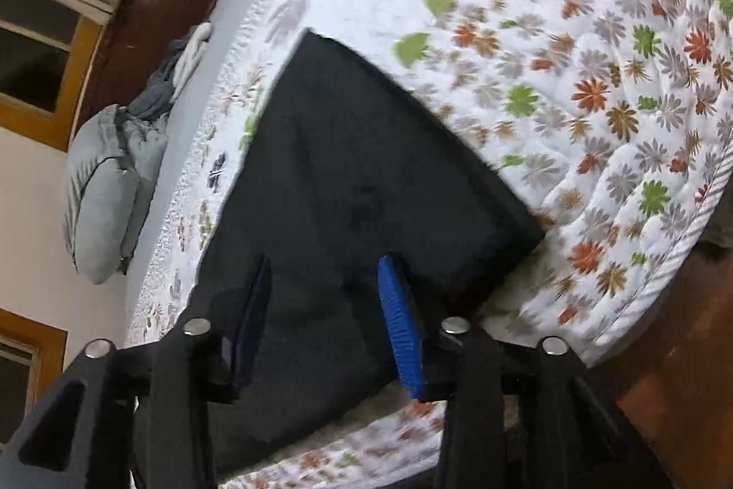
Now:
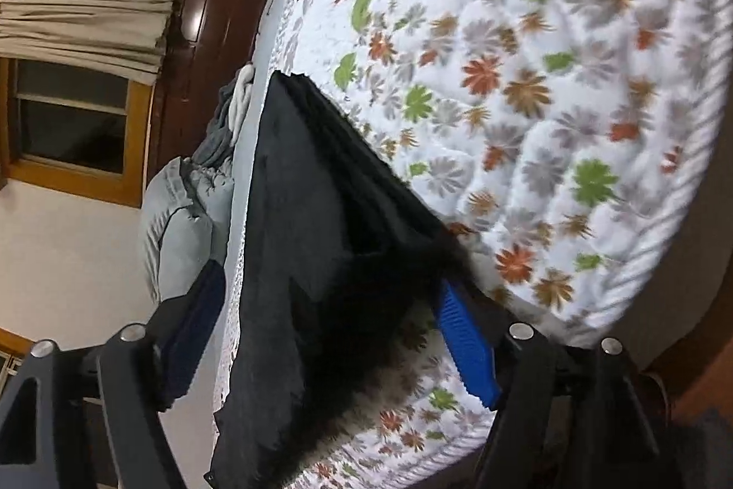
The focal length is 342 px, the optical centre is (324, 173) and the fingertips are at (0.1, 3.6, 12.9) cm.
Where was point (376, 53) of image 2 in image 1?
[465, 42]
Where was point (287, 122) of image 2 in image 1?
[341, 86]
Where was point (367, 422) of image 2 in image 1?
[392, 408]
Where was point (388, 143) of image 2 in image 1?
[479, 130]
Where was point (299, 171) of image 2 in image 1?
[377, 138]
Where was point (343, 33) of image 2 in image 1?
[408, 11]
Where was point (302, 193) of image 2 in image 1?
[388, 162]
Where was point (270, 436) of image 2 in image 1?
[271, 426]
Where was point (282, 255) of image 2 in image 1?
[332, 225]
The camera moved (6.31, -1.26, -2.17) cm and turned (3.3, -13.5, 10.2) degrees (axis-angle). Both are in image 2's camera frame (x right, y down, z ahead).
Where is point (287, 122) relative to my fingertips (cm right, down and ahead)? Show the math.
Same point in image 1: (341, 86)
Lens distortion: small
Without the rotation = (341, 86) rotated by (-3.3, 13.5, -10.2) degrees = (408, 95)
Parallax in x = 408 - 287 = 121 px
Pixels from centre = 408 - 324 = 84 px
Depth = (focal length * move right - pixels from centre * move ahead) / parallax = (342 * 6.31 - 84 * (-2.17)) / 121 = (2158.02 - (-182.28)) / 121 = 2340.3 / 121 = 19.3 cm
Right of the camera = (x - centre x) * depth / focal length = (287 - 324) * 19.3 / 342 = -2.1 cm
Down from the camera = (y - centre y) * depth / focal length = (122 - 173) * 19.3 / 342 = -2.9 cm
Offset = (right, down, depth) - fingertips = (-2.1, -2.9, 19.3) - (0.1, 3.6, 12.9) = (-2.2, -6.5, 6.4) cm
Between the fingers? no
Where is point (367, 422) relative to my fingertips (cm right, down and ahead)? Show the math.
Same point in image 1: (392, 408)
Lens distortion: too large to triangulate
Depth ≈ 14.1 cm
Right of the camera ≈ 2.2 cm
Down from the camera ≈ 12.9 cm
Offset = (right, down, depth) - fingertips = (2.2, 12.9, 14.1) - (0.1, 3.6, 12.9) = (2.1, 9.3, 1.2) cm
Between the fingers? no
